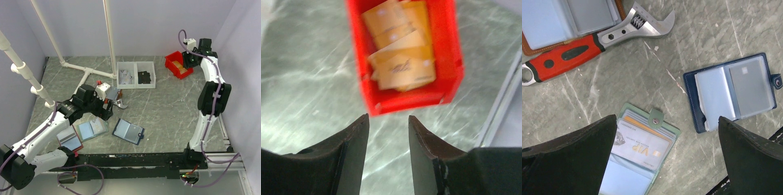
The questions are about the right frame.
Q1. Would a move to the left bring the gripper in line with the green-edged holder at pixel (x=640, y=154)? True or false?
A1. True.

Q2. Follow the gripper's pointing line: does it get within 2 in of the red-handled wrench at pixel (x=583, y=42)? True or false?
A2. False.

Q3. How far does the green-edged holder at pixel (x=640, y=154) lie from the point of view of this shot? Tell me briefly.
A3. Its depth is about 11.0 in.

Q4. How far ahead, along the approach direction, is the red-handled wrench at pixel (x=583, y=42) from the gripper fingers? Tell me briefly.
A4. The red-handled wrench at pixel (x=583, y=42) is 5.7 in ahead.

